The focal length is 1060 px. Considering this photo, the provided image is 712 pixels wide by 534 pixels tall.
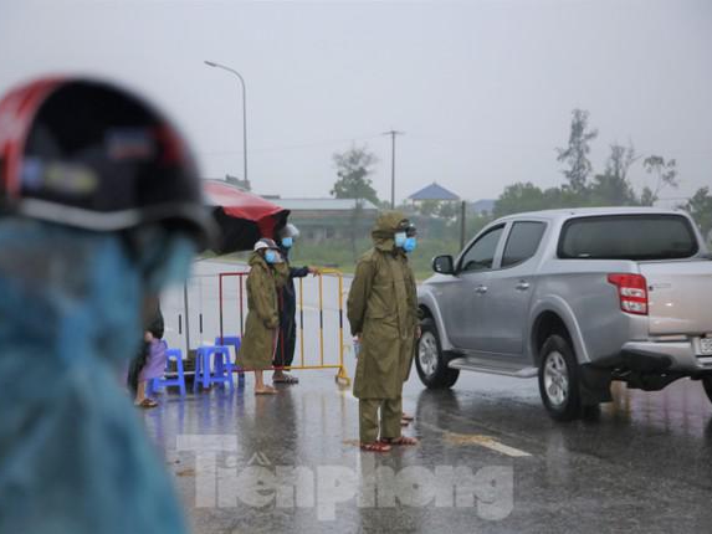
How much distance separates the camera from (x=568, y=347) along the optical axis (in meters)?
9.14

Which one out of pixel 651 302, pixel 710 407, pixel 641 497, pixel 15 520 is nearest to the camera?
pixel 15 520

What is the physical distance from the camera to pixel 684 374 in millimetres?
8572

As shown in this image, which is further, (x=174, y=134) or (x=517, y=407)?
(x=517, y=407)

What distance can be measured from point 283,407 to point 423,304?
240cm

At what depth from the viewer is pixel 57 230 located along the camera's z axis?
1.22 meters

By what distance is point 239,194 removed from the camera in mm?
11364

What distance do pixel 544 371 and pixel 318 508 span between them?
377 cm

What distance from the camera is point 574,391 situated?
899cm

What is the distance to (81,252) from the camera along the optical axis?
1225 millimetres

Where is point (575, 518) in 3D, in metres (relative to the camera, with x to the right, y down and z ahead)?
(1.24, 1.42, 5.97)

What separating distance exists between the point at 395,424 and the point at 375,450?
10.8 inches

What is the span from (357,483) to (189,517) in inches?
49.9

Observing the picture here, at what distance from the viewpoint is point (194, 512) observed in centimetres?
621

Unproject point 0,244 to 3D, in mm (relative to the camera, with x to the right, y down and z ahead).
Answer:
(-403, -26, 1194)

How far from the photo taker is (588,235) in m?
9.75

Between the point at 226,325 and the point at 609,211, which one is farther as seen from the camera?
the point at 226,325

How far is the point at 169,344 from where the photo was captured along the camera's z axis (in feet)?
55.5

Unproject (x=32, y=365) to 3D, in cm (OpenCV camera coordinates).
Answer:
(-36, 11, 118)

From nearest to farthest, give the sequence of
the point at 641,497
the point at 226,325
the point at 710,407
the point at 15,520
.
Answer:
1. the point at 15,520
2. the point at 641,497
3. the point at 710,407
4. the point at 226,325

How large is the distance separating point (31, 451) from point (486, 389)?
1059 cm

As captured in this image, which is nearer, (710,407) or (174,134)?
(174,134)

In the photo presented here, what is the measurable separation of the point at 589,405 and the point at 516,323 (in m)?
1.30
